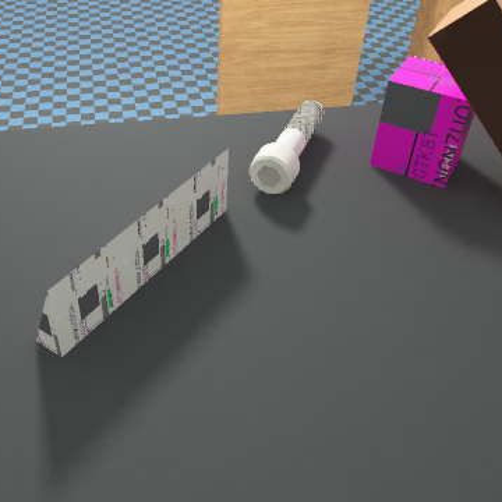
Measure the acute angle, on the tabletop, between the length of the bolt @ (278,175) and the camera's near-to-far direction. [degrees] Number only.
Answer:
18
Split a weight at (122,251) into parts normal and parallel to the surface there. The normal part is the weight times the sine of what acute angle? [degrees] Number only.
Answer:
0
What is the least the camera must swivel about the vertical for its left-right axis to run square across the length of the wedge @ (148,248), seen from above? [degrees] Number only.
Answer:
29
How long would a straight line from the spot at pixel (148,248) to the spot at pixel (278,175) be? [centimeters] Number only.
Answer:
12
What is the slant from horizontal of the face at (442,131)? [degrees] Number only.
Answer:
90
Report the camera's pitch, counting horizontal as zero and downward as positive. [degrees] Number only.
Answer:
42
